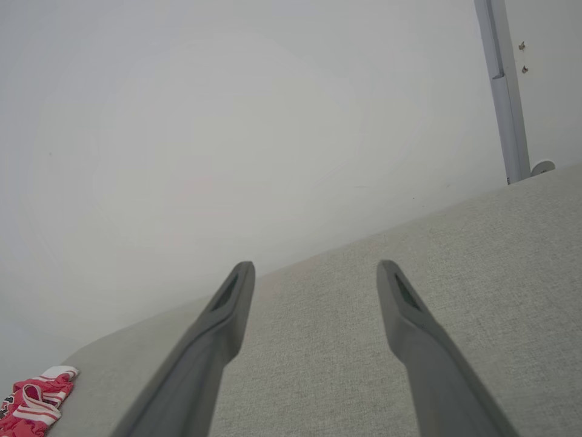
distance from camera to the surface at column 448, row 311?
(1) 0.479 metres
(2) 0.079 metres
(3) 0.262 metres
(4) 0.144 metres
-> 3
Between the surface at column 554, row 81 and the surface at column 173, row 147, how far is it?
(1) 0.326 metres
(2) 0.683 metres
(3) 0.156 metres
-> 2
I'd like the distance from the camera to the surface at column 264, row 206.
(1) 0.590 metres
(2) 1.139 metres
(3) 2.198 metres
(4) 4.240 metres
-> 1
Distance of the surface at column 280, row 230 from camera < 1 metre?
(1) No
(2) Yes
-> 2
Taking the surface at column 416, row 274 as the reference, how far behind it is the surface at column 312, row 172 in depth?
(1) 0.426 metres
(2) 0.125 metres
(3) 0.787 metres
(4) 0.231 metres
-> 4
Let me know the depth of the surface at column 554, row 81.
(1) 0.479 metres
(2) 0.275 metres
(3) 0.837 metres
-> 1
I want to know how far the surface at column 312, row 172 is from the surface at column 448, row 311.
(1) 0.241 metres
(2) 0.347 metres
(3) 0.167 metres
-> 2
